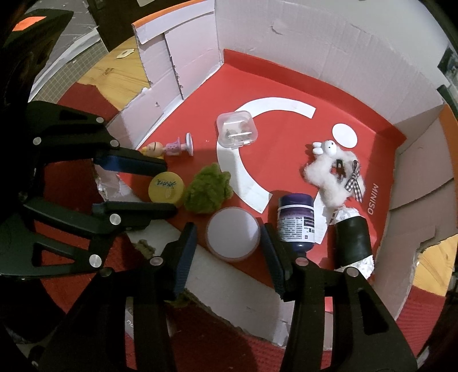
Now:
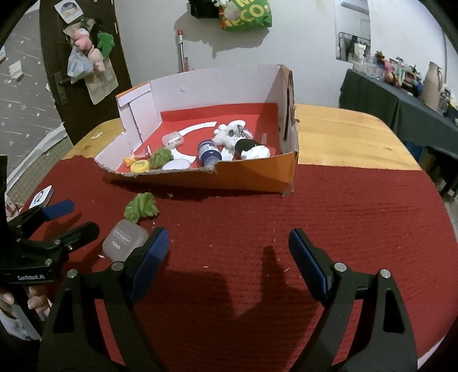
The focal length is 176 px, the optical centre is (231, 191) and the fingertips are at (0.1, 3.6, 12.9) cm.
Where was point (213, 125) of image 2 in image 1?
[308, 114]
